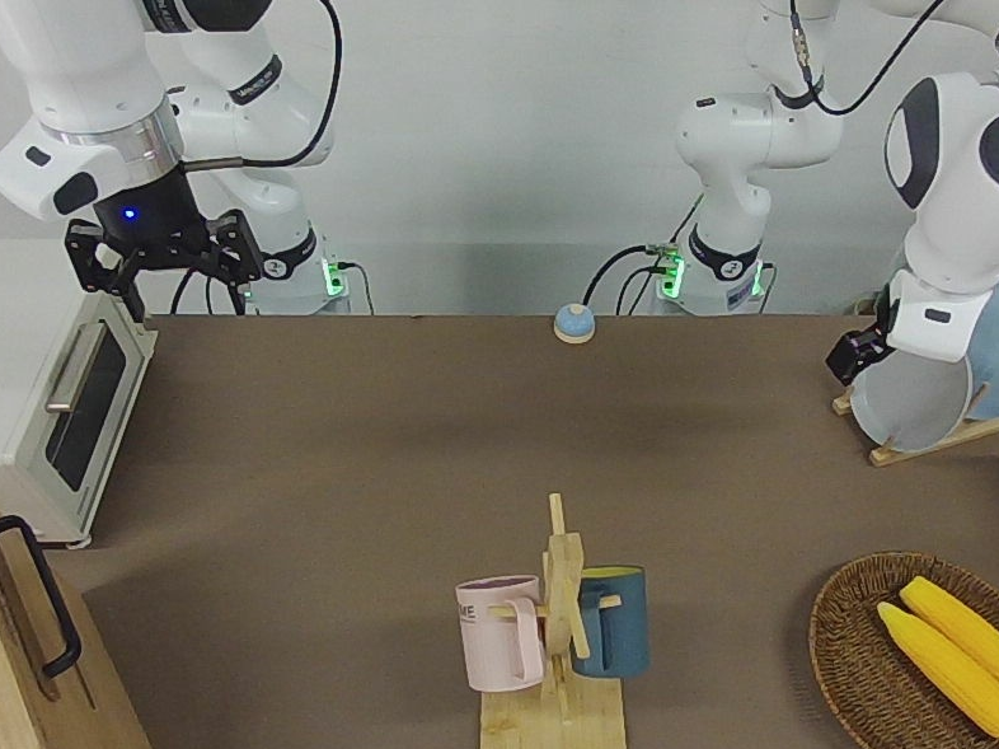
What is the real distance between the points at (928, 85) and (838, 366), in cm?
28.7
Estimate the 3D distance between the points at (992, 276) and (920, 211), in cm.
8.2
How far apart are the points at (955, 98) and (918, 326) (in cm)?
18.6
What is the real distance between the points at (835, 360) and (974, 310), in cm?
16.7
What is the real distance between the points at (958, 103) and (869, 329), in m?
0.236
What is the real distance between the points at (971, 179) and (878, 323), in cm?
21.4
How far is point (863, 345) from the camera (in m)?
0.802
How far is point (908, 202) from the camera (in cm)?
68.1
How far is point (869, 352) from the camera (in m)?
0.837
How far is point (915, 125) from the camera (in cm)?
65.1
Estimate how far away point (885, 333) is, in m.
0.793
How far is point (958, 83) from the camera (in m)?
0.641
